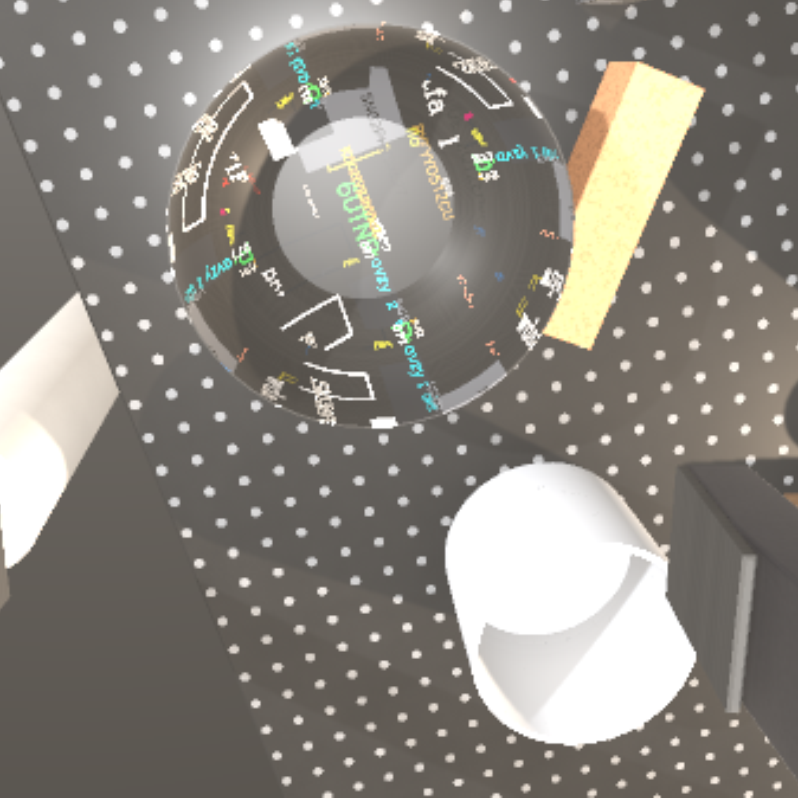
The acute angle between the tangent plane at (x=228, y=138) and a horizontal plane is 59 degrees.
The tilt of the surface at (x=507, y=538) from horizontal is 90 degrees.
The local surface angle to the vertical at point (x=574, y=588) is 90 degrees.
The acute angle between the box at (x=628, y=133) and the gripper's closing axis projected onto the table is 69 degrees.
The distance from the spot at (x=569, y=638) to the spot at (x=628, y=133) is 345 mm.
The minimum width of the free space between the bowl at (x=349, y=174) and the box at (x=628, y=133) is 12 mm.
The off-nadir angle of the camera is 21 degrees.
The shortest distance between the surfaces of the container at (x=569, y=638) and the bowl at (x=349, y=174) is 96 mm.
